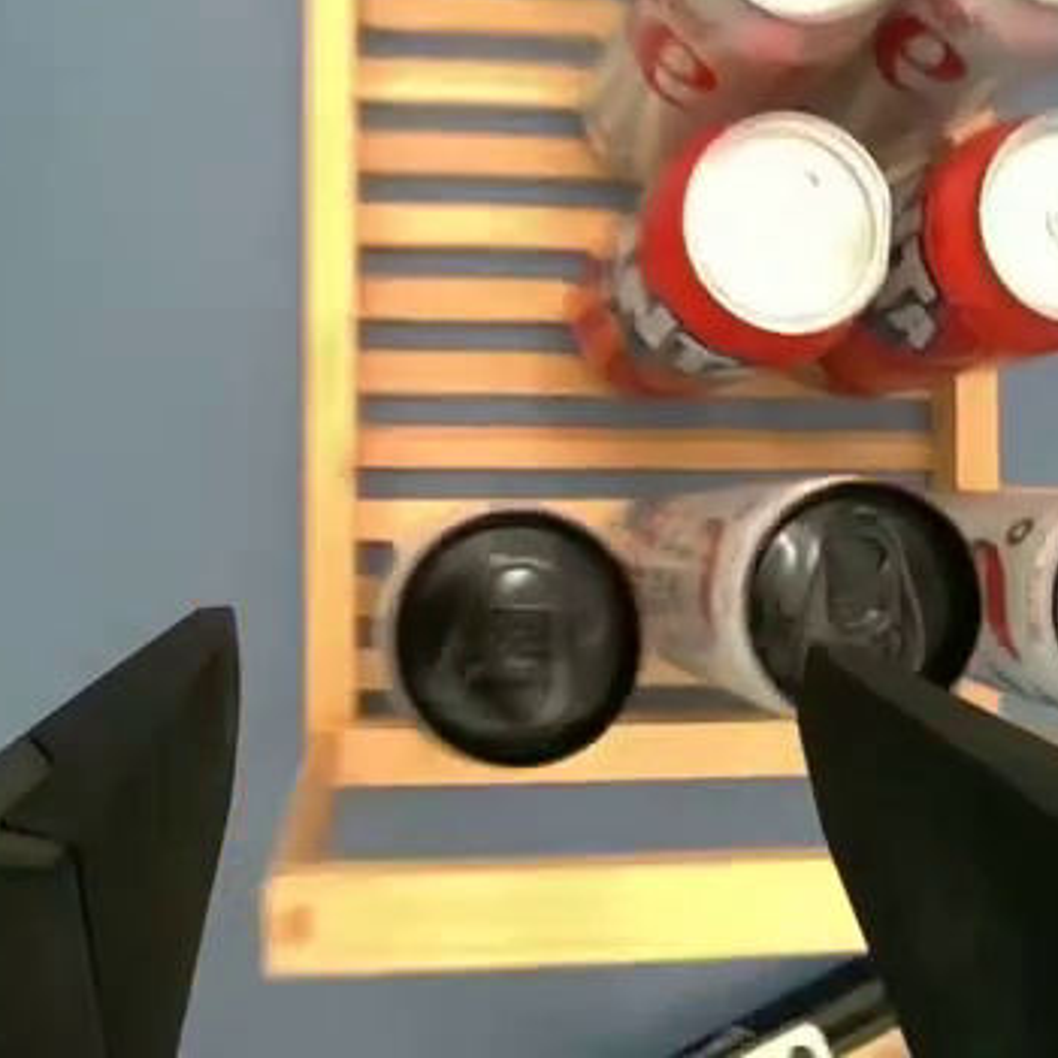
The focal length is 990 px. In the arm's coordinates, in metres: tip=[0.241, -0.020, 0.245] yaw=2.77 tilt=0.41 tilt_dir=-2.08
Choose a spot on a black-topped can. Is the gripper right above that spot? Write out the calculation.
Black-topped can: pixel (512, 633)
Going straight down, the gripper lands at: (475, 629)
Error right in the picture ≈ 0.008 m
Error up in the picture ≈ -0.001 m
Picture right, in the arm's axes = (cos(yaw), sin(yaw)) = (cos(2.77), sin(2.77)) = (-0.932, 0.363)
Picture up, in the arm's axes = (-sin(yaw), cos(yaw)) = (-0.363, -0.932)
Move = error right × picture right + error up × picture up = 0.008 × (-0.932, 0.363) + (-0.001) × (-0.363, -0.932) = (-0.007, 0.004) m
Goal = tip + move = (0.241, -0.020) + (-0.007, 0.004) = (0.234, -0.016) m
Length of the move = √((-0.007)² + 0.004²) = 0.008 m
Lined up (within 0.02 m)? 0.008 < 0.02, so yes
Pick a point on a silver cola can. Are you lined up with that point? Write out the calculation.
Silver cola can: pixel (733, 34)
Going straight down, the gripper lands at: (475, 629)
Error right in the picture ≈ 0.072 m
Error up in the picture ≈ 0.158 m
Picture right, in the arm's axes = (cos(yaw), sin(yaw)) = (cos(2.77), sin(2.77)) = (-0.932, 0.363)
Picture up, in the arm's axes = (-sin(yaw), cos(yaw)) = (-0.363, -0.932)
Move = error right × picture right + error up × picture up = 0.072 × (-0.932, 0.363) + 0.158 × (-0.363, -0.932) = (-0.124, -0.121) m
Goal = tip + move = (0.241, -0.020) + (-0.124, -0.121) = (0.117, -0.141) m
Length of the move = √((-0.124)² + (-0.121)²) = 0.173 m
Lined up (within 0.02 m)? 0.173 ≥ 0.02, so no
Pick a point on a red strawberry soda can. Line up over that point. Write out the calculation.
Red strawberry soda can: pixel (1035, 225)
Going straight down, the gripper lands at: (475, 629)
Error right in the picture ≈ 0.136 m
Error up in the picture ≈ 0.097 m
Picture right, in the arm's axes = (cos(yaw), sin(yaw)) = (cos(2.77), sin(2.77)) = (-0.932, 0.363)
Picture up, in the arm's axes = (-sin(yaw), cos(yaw)) = (-0.363, -0.932)
Move = error right × picture right + error up × picture up = 0.136 × (-0.932, 0.363) + 0.097 × (-0.363, -0.932) = (-0.162, -0.041) m
Goal = tip + move = (0.241, -0.020) + (-0.162, -0.041) = (0.079, -0.061) m
Length of the move = √((-0.162)² + (-0.041)²) = 0.167 m
Lined up before moving (within 0.02 m)? 0.167 ≥ 0.02, so no
